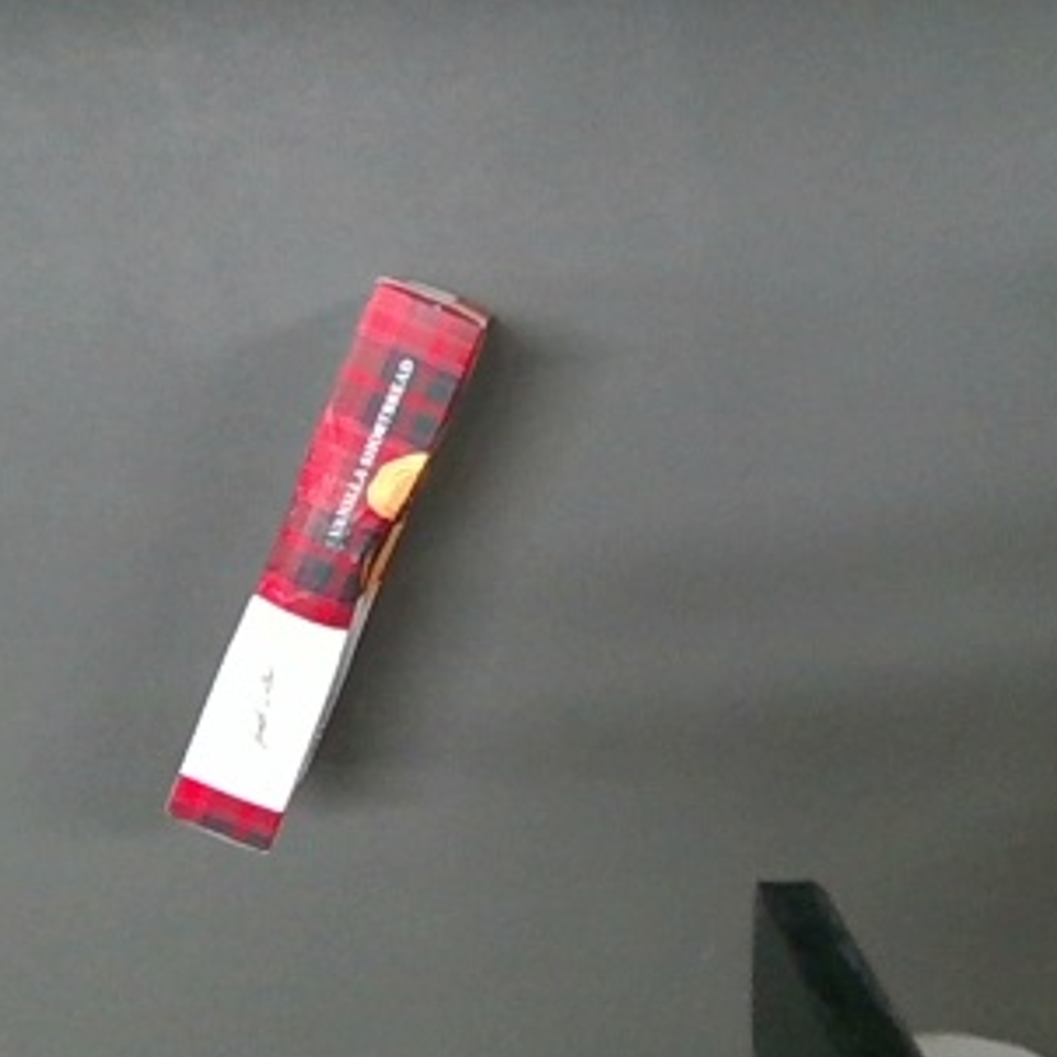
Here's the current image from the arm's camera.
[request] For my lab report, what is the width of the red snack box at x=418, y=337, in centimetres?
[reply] The red snack box at x=418, y=337: about 3.9 cm.
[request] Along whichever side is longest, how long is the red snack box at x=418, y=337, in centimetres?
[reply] I'd put the red snack box at x=418, y=337 at 21.4 cm.
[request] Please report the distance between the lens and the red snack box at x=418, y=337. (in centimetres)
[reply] It's about 47.1 cm away.
